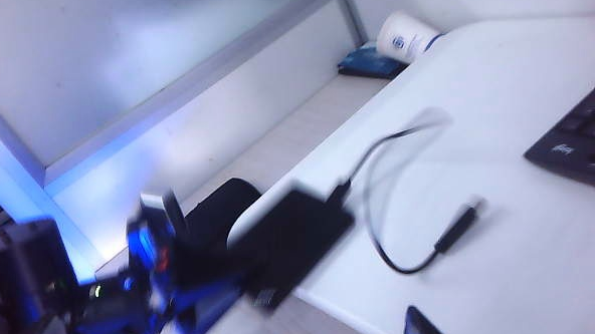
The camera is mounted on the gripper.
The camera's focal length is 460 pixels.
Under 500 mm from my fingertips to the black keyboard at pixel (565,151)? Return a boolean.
True
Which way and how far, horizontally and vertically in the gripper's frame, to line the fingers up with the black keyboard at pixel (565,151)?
Right: 225 mm, down: 115 mm
